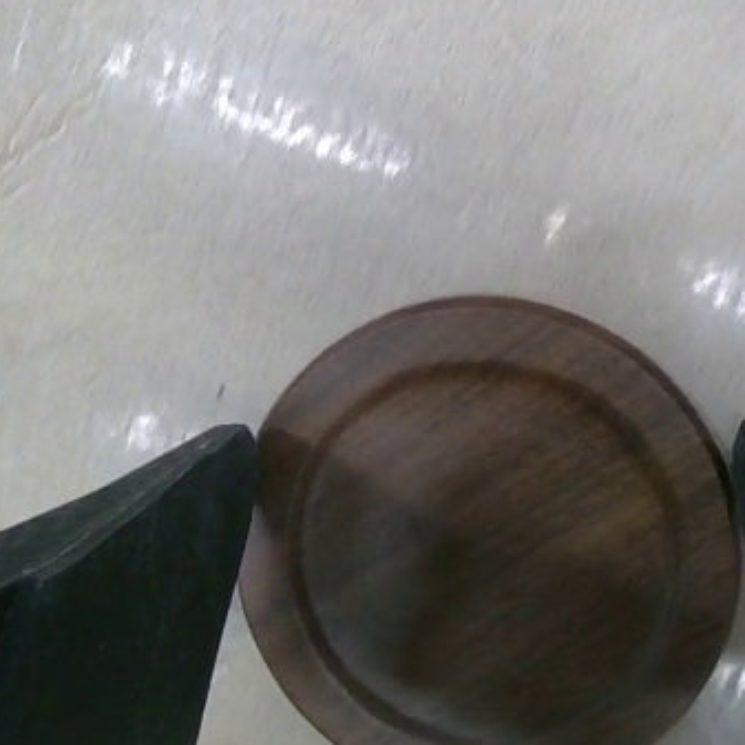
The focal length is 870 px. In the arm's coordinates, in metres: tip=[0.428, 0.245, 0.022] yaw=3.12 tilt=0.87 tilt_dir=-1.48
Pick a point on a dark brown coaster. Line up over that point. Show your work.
Dark brown coaster: pixel (489, 571)
Where the gripper would land: (491, 445)
Gap right in the picture ≈ -0.001 m
Gap up in the picture ≈ -0.022 m
Picture right, in the arm's axes = (cos(yaw), sin(yaw)) = (cos(3.12), sin(3.12)) = (-1.000, 0.022)
Picture up, in the arm's axes = (-sin(yaw), cos(yaw)) = (-0.022, -1.000)
Move = gap right * picture right + gap up * picture up = -0.001 * (-1.000, 0.022) + (-0.022) * (-0.022, -1.000) = (0.001, 0.022) m
Target = tip + move = (0.428, 0.245) + (0.001, 0.022) = (0.429, 0.267) m
Distance to move = sqrt(0.001^2 + 0.022^2) = 0.022 m
Lined up to begin with (within 0.02 m)? 0.022 >= 0.02, so no
